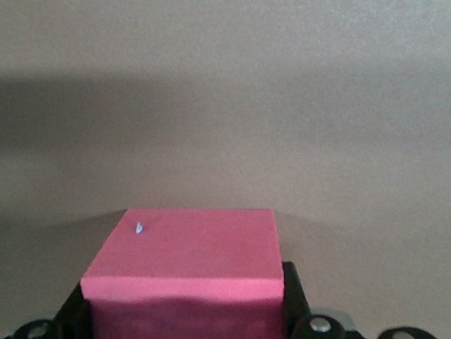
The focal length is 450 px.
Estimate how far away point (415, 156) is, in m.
0.177
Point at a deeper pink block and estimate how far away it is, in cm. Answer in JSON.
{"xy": [184, 294], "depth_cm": 12.4}
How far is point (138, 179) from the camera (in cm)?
18.1
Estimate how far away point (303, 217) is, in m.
0.183
